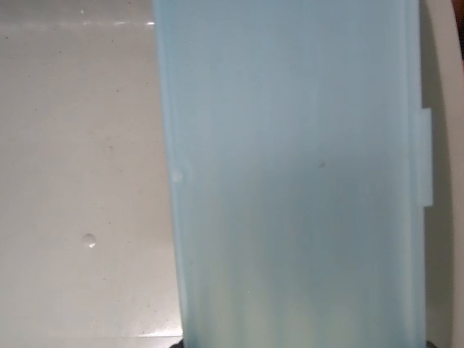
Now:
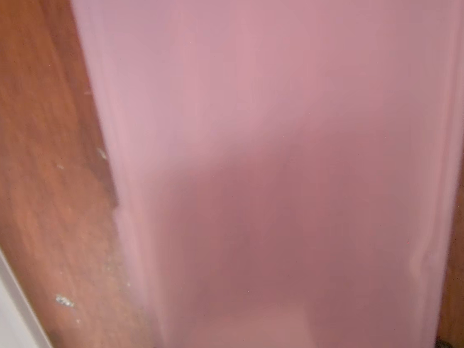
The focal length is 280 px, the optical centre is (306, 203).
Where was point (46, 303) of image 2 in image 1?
out of view
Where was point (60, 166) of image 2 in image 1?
out of view
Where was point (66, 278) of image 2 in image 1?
out of view
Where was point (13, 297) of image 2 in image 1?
out of view
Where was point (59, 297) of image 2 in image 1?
out of view
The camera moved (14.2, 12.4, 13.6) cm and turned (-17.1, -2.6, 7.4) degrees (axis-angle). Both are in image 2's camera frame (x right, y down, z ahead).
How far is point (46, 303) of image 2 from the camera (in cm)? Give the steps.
In image 1: out of view, so can't triangulate
Depth by eye ≈ 9.2 cm
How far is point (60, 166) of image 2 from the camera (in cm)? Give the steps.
In image 1: out of view, so can't triangulate
Depth by eye ≈ 7.8 cm
